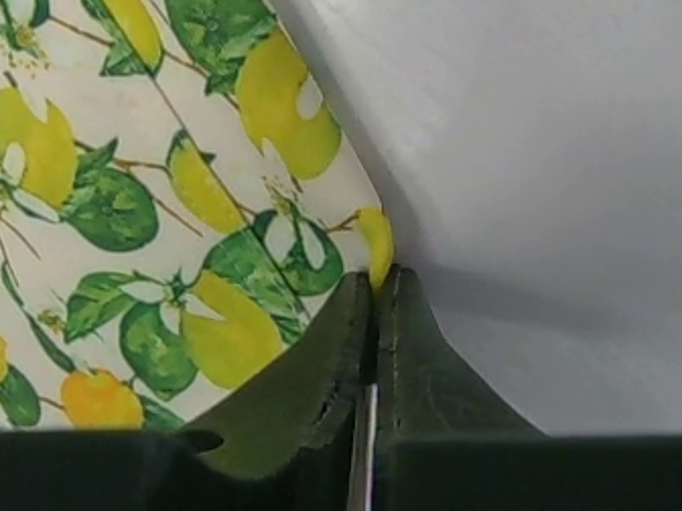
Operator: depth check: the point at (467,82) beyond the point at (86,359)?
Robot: no
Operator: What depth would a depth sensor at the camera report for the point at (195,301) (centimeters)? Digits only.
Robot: 16.6
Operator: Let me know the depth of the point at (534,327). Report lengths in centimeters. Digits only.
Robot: 14.6
